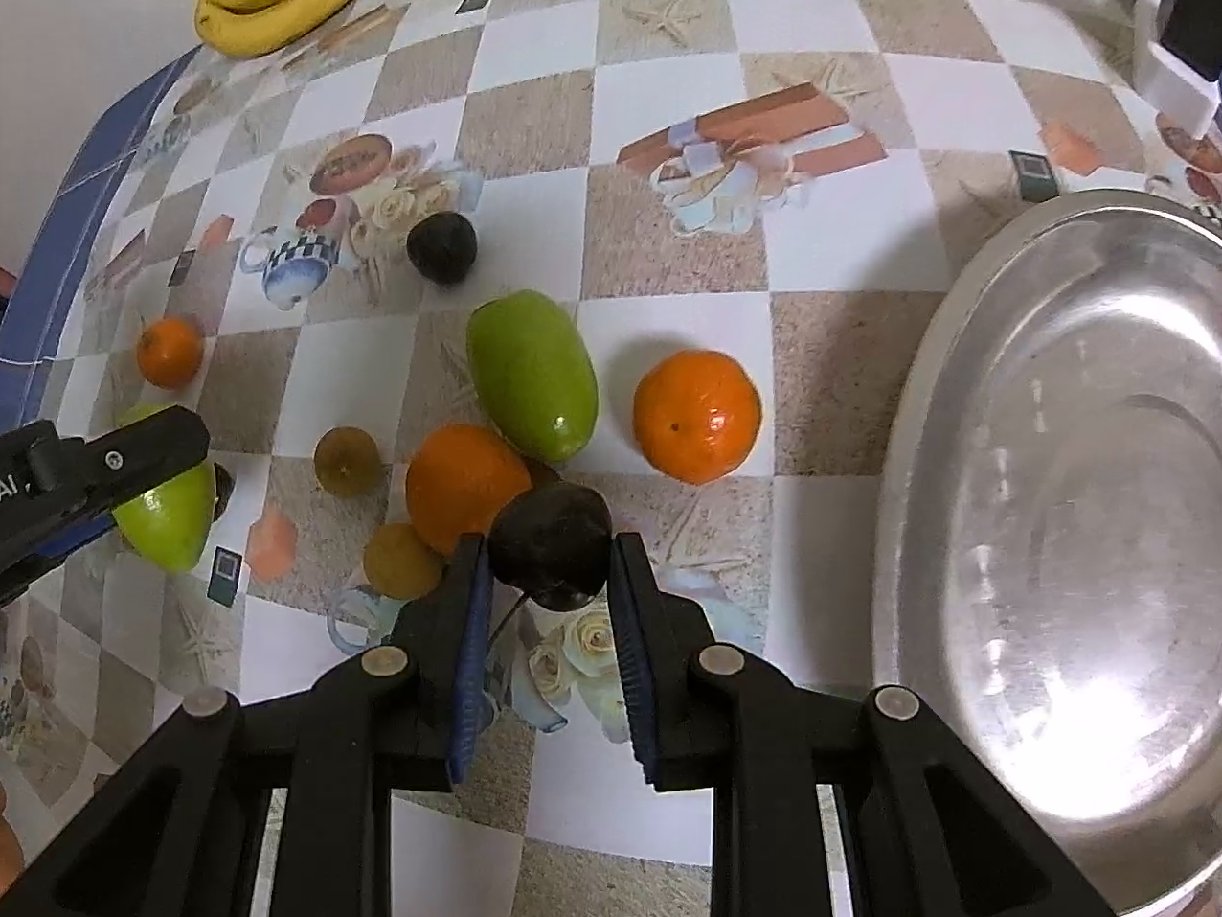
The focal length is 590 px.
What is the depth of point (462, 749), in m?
0.070
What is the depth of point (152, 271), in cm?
32.8
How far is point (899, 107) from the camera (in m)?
0.183
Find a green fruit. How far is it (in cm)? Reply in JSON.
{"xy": [532, 370], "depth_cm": 16.7}
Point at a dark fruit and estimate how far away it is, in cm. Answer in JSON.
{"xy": [441, 244], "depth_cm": 21.2}
